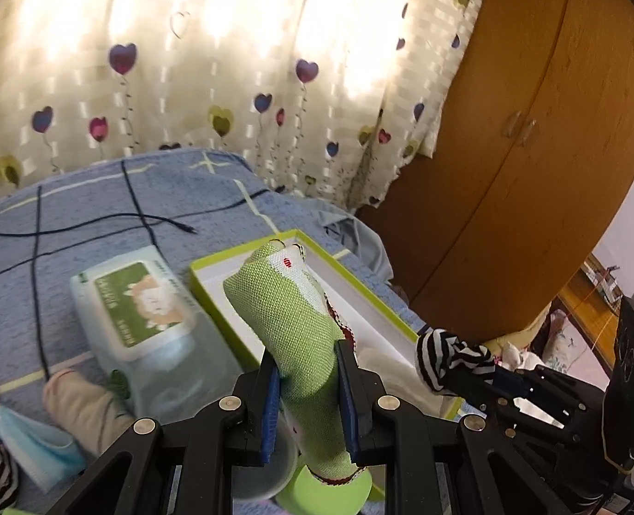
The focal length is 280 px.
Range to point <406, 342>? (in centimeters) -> roughly 28.8 centimeters
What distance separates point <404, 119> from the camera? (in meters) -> roughly 0.773 meters
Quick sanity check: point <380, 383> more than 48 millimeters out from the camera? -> yep
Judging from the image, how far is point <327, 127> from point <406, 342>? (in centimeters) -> roughly 61.7 centimeters
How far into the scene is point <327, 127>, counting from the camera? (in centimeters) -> roughly 71.2 centimeters
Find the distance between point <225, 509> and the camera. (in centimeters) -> roughly 3.9 centimeters
